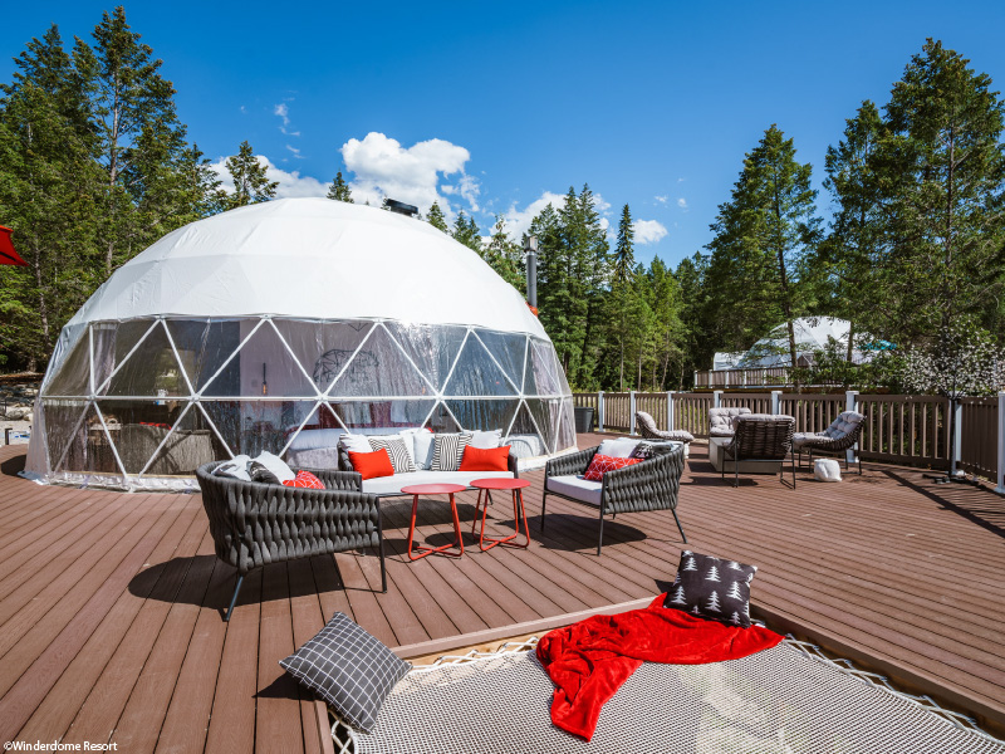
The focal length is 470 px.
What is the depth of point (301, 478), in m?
3.973
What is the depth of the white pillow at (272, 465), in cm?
401.6
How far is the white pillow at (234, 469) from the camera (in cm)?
347.3
